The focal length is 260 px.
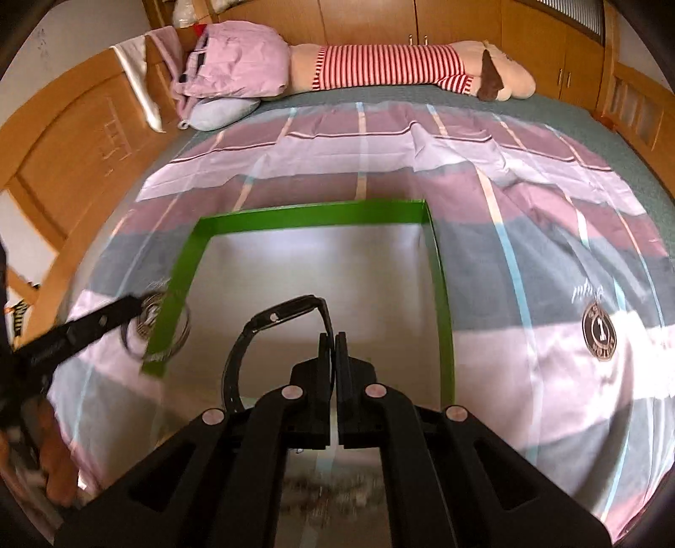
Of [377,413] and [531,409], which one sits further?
[531,409]

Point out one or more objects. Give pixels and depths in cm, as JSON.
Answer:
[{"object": "striped plush toy", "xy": [388, 68], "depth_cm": 64.9}, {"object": "black watch", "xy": [272, 316], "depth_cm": 15.7}]

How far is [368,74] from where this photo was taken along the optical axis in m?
0.675

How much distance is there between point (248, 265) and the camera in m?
0.329

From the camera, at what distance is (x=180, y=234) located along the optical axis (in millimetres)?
395

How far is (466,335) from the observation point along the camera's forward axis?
0.235 metres

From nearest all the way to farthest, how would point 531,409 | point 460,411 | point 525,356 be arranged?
1. point 460,411
2. point 531,409
3. point 525,356

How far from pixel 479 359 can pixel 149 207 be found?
0.683 metres

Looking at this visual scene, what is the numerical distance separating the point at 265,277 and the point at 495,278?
278mm

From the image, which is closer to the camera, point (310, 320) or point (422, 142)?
point (310, 320)

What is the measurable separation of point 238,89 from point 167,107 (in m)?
0.278

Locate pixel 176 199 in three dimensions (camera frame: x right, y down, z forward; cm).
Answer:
(-33.7, -16.3, 47.1)

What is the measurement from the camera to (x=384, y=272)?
291mm

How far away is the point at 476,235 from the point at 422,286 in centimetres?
11.5

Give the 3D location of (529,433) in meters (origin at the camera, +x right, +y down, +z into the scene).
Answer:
(0.191, 0.154, 0.163)

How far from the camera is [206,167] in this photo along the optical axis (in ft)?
1.719

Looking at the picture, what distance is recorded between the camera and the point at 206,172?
0.509 metres

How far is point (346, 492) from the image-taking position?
170 millimetres
